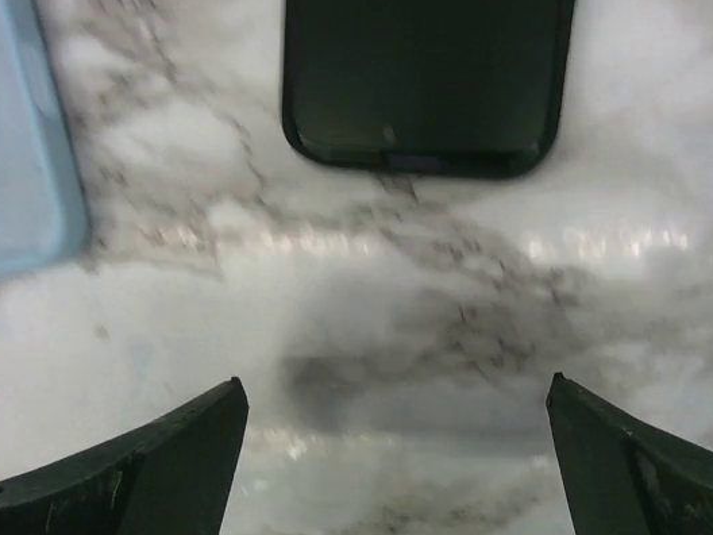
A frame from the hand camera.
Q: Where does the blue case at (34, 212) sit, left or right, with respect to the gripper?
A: My answer: left.
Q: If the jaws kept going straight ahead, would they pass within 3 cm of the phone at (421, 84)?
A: No
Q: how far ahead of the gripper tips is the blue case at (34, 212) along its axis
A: 5.2 cm.
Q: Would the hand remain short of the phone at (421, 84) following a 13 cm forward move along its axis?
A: No
